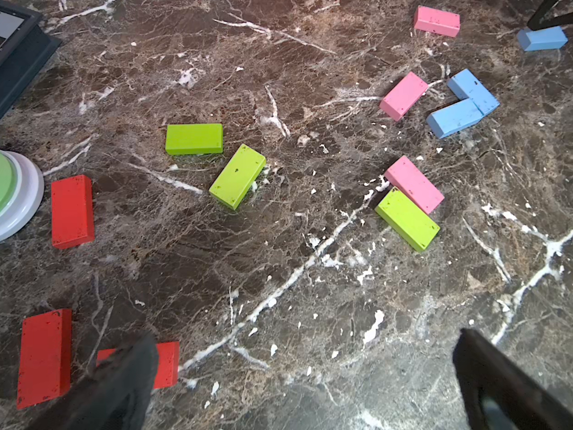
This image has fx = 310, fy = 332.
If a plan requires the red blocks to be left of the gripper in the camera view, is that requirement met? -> yes
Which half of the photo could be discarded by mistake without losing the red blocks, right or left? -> right
